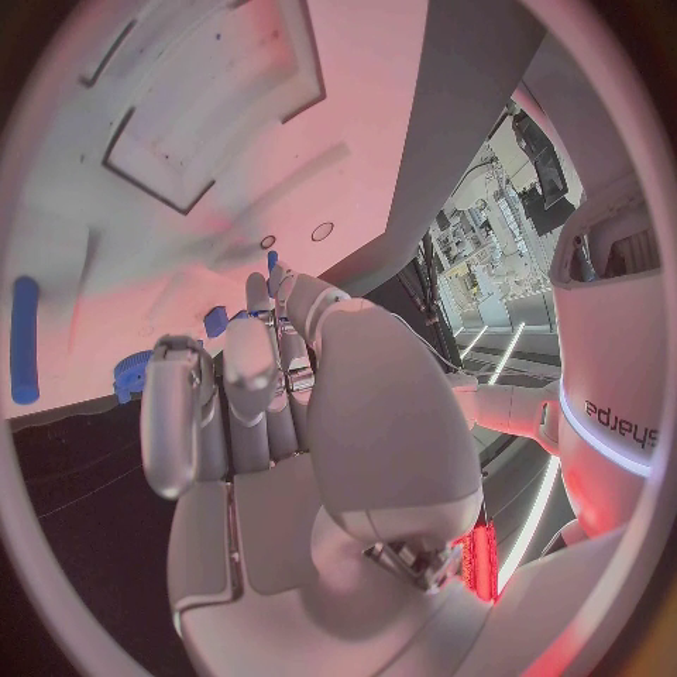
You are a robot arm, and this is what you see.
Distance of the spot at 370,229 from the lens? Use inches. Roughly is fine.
Close to 9 in.

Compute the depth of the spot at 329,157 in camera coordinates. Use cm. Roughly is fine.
Close to 10 cm.

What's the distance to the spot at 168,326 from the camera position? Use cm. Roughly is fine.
That's 14 cm.

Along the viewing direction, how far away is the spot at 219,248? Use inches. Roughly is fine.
About 4 in.

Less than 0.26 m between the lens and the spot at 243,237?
yes

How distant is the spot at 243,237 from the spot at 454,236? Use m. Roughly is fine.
Best guess: 3.39 m.

